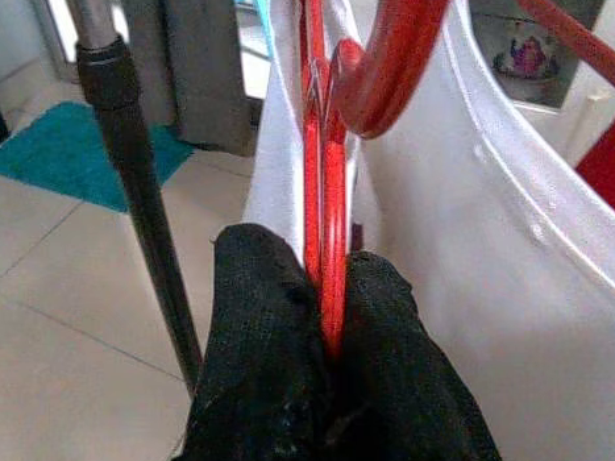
For point [312, 174] and point [45, 331], which is farther from the camera? Answer in JSON.
Answer:
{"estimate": "point [45, 331]"}
Distance from point [303, 289] to point [113, 98]? I need it in centimetres. Answer in JSON.
Answer:
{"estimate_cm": 22.9}
Estimate how far point [45, 331] lies from point [549, 77] in the physical scene. I need it in centimetres. Answer in JSON.
Answer:
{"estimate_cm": 95.8}
How far from the camera would you say point [198, 25] is? I need it in centimetres. Answer in JSON.
Answer:
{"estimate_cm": 103.1}
Please report the distance between the lens and point [21, 290]. I need it in centimetres. Answer in JSON.
Answer:
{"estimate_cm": 103.0}
I want to know how far point [303, 289] is from the camera. I need it in centimetres. Answer in JSON.
Answer:
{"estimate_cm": 7.2}
